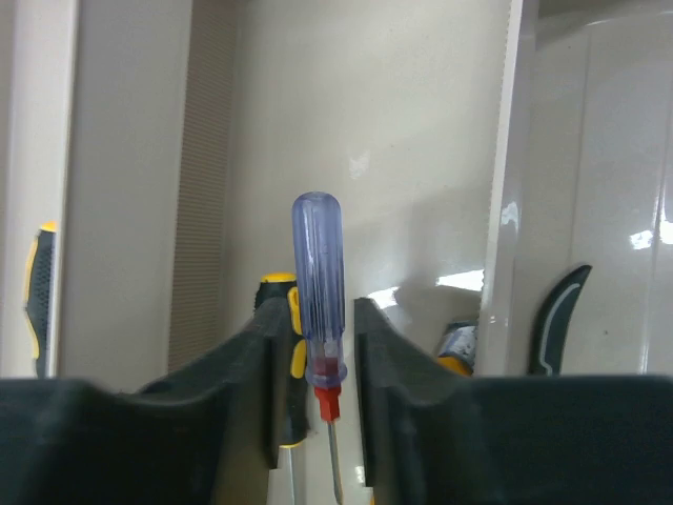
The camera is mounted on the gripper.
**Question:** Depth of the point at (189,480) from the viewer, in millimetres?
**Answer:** 55 mm

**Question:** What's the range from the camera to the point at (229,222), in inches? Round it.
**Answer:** 9 in

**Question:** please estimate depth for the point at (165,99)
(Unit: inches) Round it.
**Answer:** 6 in

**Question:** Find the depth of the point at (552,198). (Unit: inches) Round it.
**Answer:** 10 in

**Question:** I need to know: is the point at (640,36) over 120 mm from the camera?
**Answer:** yes

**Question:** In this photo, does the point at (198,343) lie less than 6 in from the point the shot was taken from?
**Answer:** no

